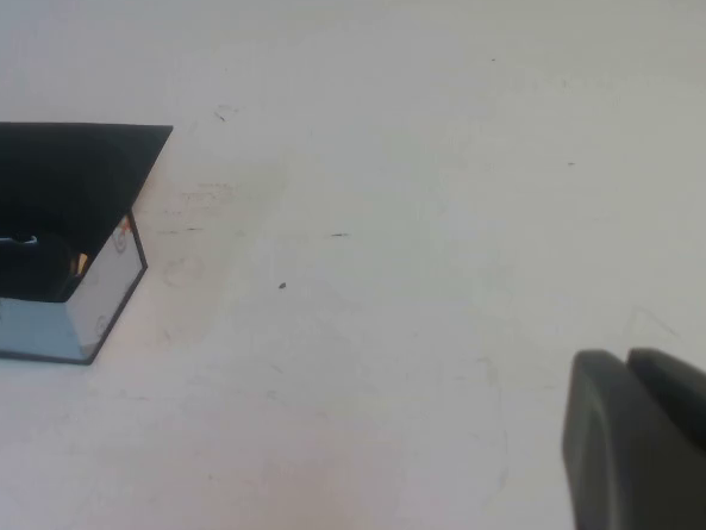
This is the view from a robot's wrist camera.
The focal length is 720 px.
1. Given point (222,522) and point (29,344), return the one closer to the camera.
point (222,522)
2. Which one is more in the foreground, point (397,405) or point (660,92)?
point (397,405)
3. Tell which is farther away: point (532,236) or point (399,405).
point (532,236)
